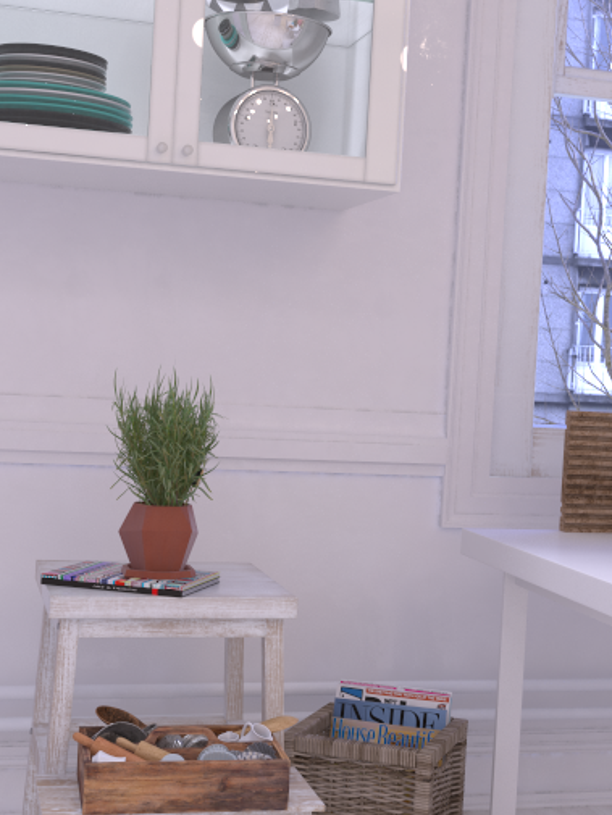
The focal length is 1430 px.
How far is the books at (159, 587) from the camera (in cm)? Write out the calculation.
Edge pixels: (43, 571), (213, 585)
Physical size ≈ 28.6 cm
Apparent size = sqrt((213 - 43)^2 + (585 - 571)^2) = 171 px
Depth = focal length * physical size / apparent size = 1430 * 28.6 / 171 = 239.2 cm
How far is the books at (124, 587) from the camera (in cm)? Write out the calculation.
Edge pixels: (41, 583), (219, 579)
Physical size ≈ 29.9 cm
Apparent size = sqrt((219 - 41)^2 + (583 - 579)^2) = 178 px
Depth = focal length * physical size / apparent size = 1430 * 29.9 / 178 = 240.2 cm
